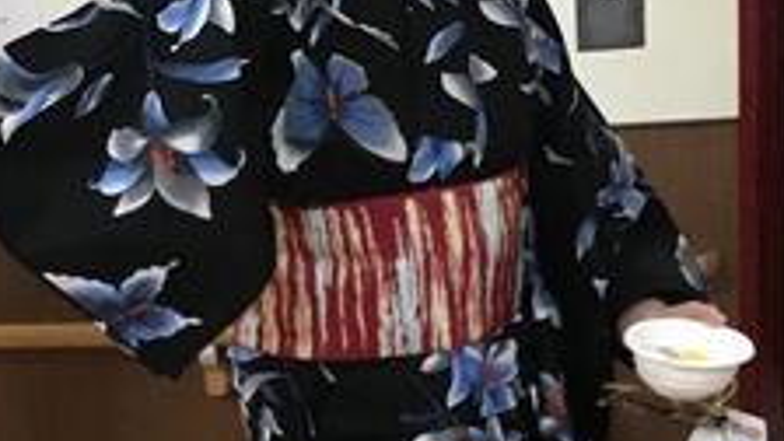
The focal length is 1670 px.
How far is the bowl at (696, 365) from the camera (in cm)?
150.0
